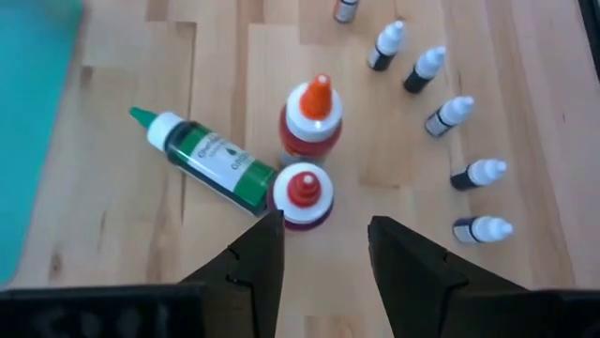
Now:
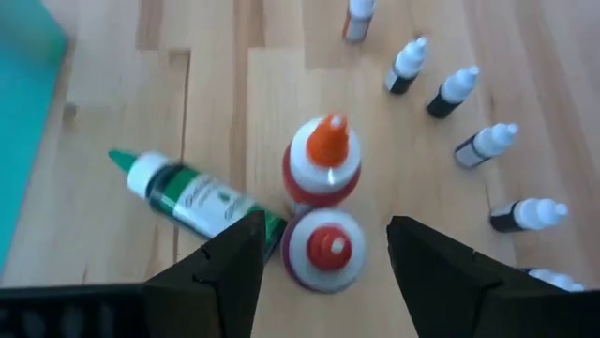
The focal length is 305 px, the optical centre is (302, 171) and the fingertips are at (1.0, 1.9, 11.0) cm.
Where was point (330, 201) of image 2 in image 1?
[317, 149]
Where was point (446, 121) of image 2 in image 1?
[420, 95]
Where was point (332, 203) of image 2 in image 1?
[318, 151]
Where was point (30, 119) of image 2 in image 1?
[53, 78]
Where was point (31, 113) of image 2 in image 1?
[54, 72]
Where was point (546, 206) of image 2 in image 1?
[491, 164]
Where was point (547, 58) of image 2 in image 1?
[510, 43]
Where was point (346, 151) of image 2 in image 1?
[330, 106]
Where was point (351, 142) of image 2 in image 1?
[334, 99]
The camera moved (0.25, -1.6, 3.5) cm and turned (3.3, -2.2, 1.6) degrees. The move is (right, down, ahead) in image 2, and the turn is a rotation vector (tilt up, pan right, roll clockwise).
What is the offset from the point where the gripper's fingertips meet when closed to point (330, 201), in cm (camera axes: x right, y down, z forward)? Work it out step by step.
Same point in image 1: (317, 149)
Lens distortion: small
Without the rotation = (317, 149) rotated by (-3.3, 2.2, -1.6) degrees = (328, 166)
Shift in y = 166 - 201 = -35 px
Pixels from centre = 166 - 171 = -5 px
Depth = (focal length * move down - pixels from centre * move ahead) / shift = (305 * (-1.6) - (-5) * 3.5) / (-35) = (-488 - (-17.5)) / (-35) = -470.5 / (-35) = 13.4 cm
Right of the camera = (x - centre x) * depth / focal length = (330 - 302) * 13.4 / 305 = 1.2 cm
Down from the camera = (y - centre y) * depth / focal length = (201 - 171) * 13.4 / 305 = 1.3 cm
Offset = (right, down, depth) - fingertips = (1.2, 1.3, 13.4) - (1.0, 1.9, 11.0) = (0.2, -0.6, 2.4) cm
Between the fingers? no
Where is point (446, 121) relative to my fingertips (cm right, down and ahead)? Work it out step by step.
Same point in image 1: (420, 95)
Lens distortion: small
Without the rotation = (420, 95) rotated by (-3.3, 2.2, -1.6) degrees = (430, 109)
Shift in x = 430 - 446 = -16 px
Pixels from centre = 430 - 302 = 128 px
Depth = (focal length * move right - pixels from centre * move ahead) / shift = (305 * 0.25 - 128 * 3.5) / (-16) = (76.25 - 448) / (-16) = -371.75 / (-16) = 23.2 cm
Right of the camera ~ 11.1 cm
Down from the camera ~ -3.9 cm
Offset = (right, down, depth) - fingertips = (11.1, -3.9, 23.2) - (1.0, 1.9, 11.0) = (10.1, -5.8, 12.2) cm
Between the fingers? no
